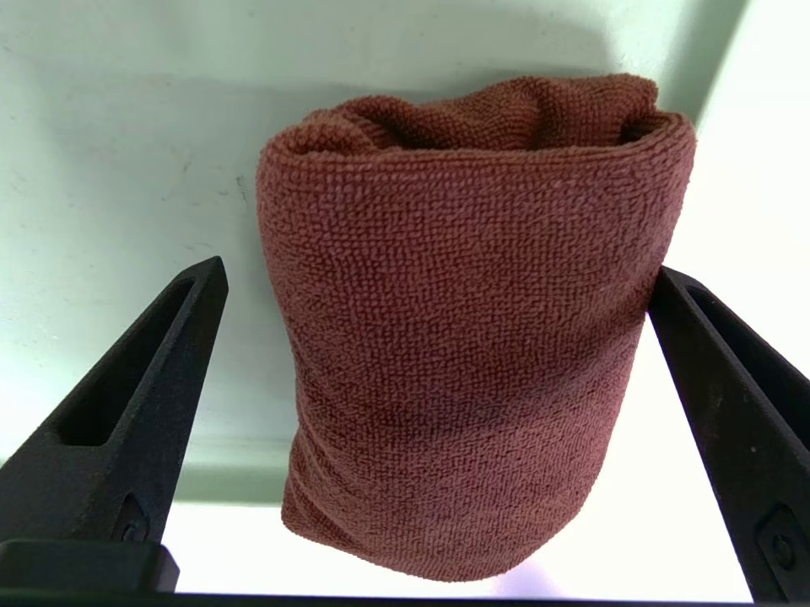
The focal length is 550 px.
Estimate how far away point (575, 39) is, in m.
0.13
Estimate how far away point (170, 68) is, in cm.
12.6
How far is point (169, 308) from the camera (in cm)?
10.2
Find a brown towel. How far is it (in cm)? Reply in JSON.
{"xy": [471, 213], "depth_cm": 8.5}
